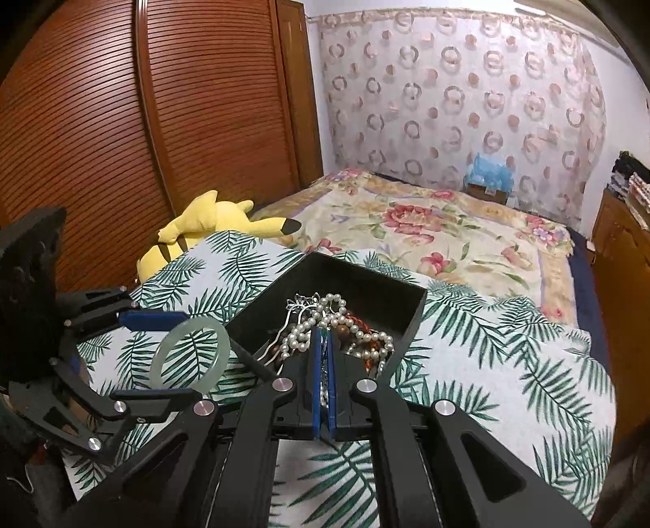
### Camera-to-spot at column 222, row 438 range?
Roughly 6.2 centimetres from the viewpoint.

### How far does the spot at column 395, row 352 lie from the point of view of this shot?
It's about 16.1 centimetres away.

### Compute the depth of the spot at column 471, row 272 in camera coordinates.
Its depth is about 69.2 centimetres.

### Estimate how far from the lens the spot at column 280, row 393 is.
7.5 centimetres or so.

### Identify whichever of the spot at column 139, row 414 and the spot at column 276, row 150 lies farther from the camera.
The spot at column 276, row 150, I'd say.

### The spot at column 514, row 253 is how far from the camera?
Estimated at 73.6 centimetres.

### For the log: distance between the spot at column 471, row 272 and the spot at column 395, row 352?
approx 67.8 centimetres

### If you stretched a string from the spot at column 514, row 253 straight to the spot at column 280, row 393, how long would it be?
They're about 99.2 centimetres apart.

